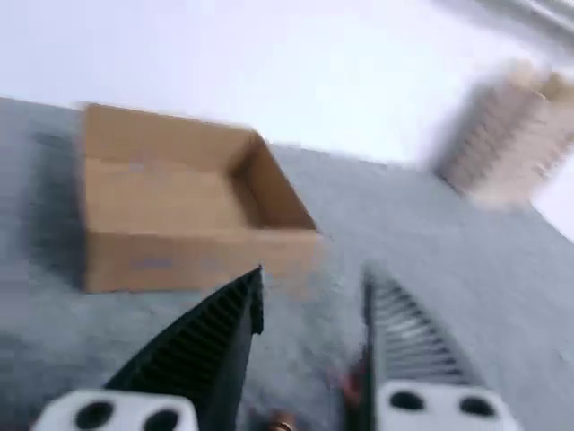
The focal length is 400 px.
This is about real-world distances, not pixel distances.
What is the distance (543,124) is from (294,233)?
452 mm

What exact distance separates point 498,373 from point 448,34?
38.9 cm

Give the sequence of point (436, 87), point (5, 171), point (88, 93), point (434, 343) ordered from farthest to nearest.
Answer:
point (436, 87), point (88, 93), point (5, 171), point (434, 343)

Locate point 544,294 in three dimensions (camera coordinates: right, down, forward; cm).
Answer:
(28.2, 8.7, 44.4)

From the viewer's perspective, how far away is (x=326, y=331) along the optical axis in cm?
28.7

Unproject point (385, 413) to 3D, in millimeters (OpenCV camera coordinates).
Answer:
(17, 35, 72)

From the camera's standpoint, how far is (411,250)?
0.418 meters

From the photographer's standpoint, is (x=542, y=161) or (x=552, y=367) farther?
(x=542, y=161)

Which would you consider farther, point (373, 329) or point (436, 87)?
point (436, 87)

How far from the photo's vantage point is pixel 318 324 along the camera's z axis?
0.290m

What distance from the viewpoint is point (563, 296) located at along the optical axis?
0.456 meters

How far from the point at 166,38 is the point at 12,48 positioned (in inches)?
5.20

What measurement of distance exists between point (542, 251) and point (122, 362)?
52.5 centimetres

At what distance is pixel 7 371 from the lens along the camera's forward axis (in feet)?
0.644

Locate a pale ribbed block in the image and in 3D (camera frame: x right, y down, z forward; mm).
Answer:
[510, 134], at (304, -111, 553)

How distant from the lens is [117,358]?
0.221 meters

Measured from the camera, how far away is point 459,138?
24.11 inches

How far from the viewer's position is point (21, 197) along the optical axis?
11.38 inches
